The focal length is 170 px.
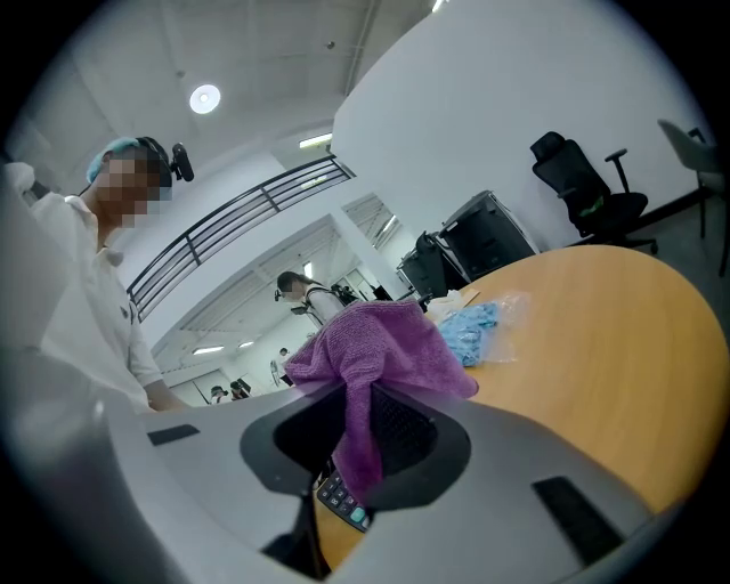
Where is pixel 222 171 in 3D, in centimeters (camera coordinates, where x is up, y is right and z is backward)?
(247.4, -275.8, -244.8)

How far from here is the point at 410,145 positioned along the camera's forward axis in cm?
170.4

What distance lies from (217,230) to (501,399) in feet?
11.264

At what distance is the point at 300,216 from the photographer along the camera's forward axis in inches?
94.54

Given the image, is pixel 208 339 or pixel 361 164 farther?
pixel 208 339

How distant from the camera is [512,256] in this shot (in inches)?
43.47

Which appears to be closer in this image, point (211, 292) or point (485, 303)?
point (485, 303)

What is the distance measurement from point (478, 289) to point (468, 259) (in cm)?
100.1

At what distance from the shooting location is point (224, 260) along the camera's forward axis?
2.037 metres

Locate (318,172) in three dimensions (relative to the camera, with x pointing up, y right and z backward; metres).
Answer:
(2.353, -0.800, -2.861)

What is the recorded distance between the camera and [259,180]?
8.579ft

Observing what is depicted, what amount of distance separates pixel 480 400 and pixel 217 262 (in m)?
2.928

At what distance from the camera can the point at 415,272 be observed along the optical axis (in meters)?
2.051

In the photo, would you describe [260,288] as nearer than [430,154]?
No

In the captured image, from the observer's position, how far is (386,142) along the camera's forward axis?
1884 millimetres

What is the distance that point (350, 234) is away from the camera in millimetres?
2533

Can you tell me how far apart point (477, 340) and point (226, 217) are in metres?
3.445
